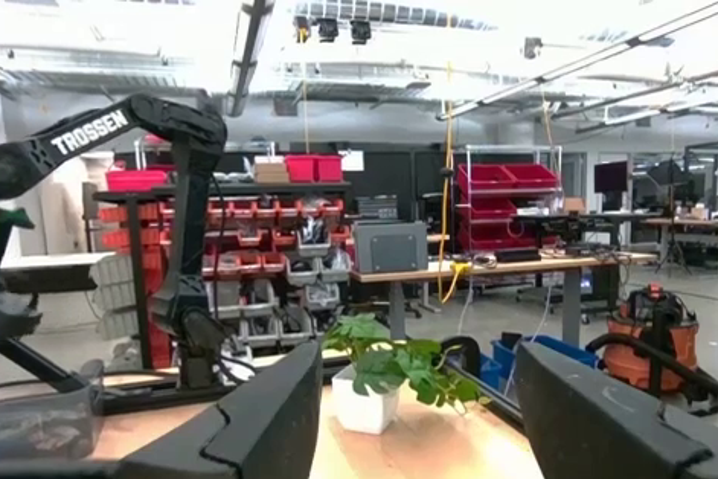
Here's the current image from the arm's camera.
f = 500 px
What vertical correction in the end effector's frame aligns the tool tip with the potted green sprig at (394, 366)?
21.9 cm down

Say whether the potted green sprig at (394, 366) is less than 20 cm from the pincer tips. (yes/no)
no

